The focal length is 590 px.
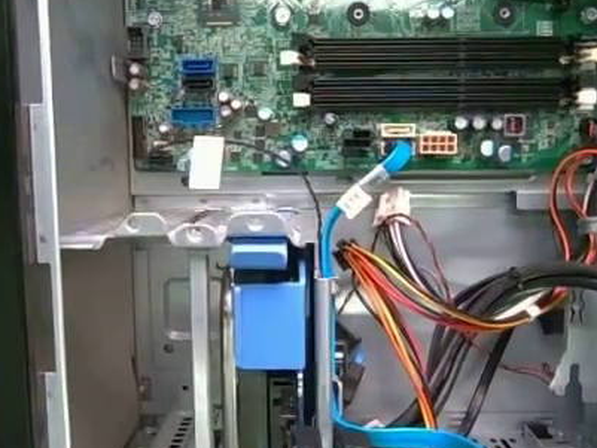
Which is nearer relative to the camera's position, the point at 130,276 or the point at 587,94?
the point at 587,94

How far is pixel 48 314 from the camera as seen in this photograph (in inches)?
6.68

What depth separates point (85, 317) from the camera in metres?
0.252

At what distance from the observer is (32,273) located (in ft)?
0.539

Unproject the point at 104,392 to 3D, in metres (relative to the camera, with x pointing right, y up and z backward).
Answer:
(-0.089, -0.077, -0.269)

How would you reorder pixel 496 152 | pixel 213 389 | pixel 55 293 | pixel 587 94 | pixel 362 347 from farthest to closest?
pixel 362 347 → pixel 496 152 → pixel 587 94 → pixel 213 389 → pixel 55 293

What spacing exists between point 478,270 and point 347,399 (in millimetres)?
102

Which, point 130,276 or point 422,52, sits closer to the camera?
point 422,52

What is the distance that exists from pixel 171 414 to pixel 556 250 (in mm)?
233

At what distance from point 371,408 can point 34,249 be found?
23.2 centimetres

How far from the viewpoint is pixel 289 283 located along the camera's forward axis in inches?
7.04

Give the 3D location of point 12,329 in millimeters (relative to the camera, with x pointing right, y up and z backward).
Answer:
(-80, -29, -162)

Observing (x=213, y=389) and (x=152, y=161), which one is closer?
(x=213, y=389)

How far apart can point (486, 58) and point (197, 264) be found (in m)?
0.202

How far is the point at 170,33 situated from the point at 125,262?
12.4cm

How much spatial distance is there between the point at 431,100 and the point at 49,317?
8.44 inches

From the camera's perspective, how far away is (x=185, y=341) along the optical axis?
33.8 cm

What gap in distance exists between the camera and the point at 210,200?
0.324 m

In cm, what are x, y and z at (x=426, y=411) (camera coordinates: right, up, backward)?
(5.8, -8.5, -26.6)

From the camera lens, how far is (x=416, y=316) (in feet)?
1.102

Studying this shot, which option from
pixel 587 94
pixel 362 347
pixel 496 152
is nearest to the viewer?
pixel 587 94

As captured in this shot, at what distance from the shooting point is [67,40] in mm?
237

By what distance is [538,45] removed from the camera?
302mm
